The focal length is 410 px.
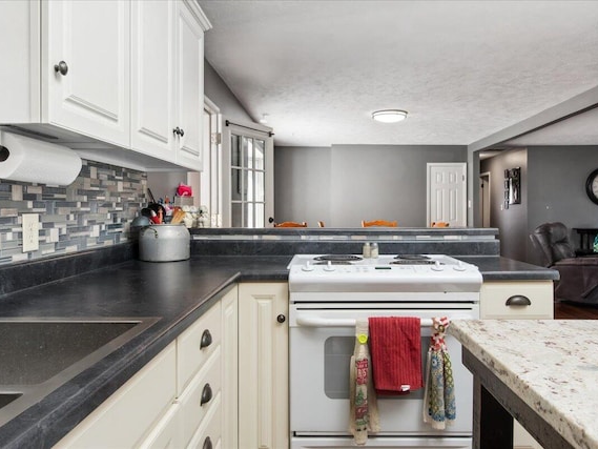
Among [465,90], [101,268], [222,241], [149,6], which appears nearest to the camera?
[149,6]

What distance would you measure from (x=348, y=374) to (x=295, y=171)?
21.5 ft

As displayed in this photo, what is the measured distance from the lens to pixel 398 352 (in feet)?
5.33

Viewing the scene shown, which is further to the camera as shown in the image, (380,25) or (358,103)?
(358,103)

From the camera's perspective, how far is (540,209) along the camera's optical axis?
7.37m

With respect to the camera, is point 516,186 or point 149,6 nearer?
point 149,6

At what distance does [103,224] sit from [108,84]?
2.69ft

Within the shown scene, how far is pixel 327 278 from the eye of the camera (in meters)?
1.68

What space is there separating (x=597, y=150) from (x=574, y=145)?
0.42 metres

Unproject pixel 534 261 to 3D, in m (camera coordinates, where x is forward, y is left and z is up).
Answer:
(7.23, -4.18, -0.65)

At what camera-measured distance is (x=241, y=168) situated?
160 inches

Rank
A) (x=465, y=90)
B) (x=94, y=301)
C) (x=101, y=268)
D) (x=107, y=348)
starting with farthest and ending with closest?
(x=465, y=90) → (x=101, y=268) → (x=94, y=301) → (x=107, y=348)

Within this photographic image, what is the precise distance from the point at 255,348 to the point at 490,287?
3.37 feet

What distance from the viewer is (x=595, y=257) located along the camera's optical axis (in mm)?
5266

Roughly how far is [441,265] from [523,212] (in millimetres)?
6728

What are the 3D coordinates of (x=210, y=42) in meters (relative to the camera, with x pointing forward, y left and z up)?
(3.08, 0.65, 1.35)

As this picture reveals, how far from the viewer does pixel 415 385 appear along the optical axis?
5.34 ft

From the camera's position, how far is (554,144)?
724cm

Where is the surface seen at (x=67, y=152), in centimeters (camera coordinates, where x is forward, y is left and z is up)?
(128, 70, 22)

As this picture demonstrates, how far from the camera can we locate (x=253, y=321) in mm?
1740

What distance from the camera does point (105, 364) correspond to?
0.68m

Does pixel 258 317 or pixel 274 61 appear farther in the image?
pixel 274 61

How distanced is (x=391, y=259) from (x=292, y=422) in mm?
916
